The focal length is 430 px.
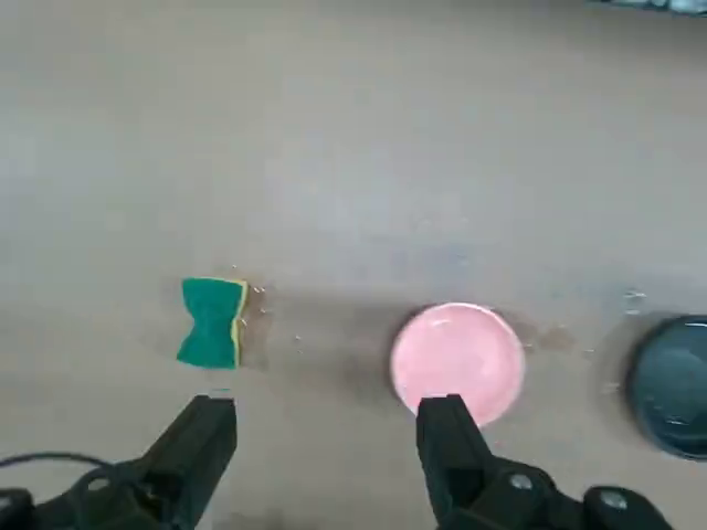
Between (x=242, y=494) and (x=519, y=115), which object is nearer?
(x=519, y=115)

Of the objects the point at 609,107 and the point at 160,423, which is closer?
the point at 609,107

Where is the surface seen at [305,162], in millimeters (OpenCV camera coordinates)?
(-59, -123, 491)

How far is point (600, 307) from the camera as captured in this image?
1.616ft

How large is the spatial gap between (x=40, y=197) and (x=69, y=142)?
0.240 ft

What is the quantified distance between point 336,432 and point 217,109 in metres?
0.40

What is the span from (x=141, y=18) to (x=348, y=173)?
0.30 metres

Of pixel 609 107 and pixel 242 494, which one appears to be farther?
pixel 242 494

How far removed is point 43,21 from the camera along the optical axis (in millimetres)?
487

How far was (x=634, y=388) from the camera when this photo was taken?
48.2 centimetres

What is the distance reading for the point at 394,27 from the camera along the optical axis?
47.8 cm

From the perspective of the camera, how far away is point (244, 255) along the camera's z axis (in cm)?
49.9

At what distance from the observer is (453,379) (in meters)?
0.48

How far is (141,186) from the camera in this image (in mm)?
497

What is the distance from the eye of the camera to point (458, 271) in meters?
0.49

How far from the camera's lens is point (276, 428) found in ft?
1.68

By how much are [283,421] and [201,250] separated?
22.5cm

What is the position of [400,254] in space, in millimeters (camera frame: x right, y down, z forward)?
(50, -17, 495)

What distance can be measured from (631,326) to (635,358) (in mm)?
38

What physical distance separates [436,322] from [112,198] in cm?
40.4

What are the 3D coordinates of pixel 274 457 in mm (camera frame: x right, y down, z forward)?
(-99, 227, 513)
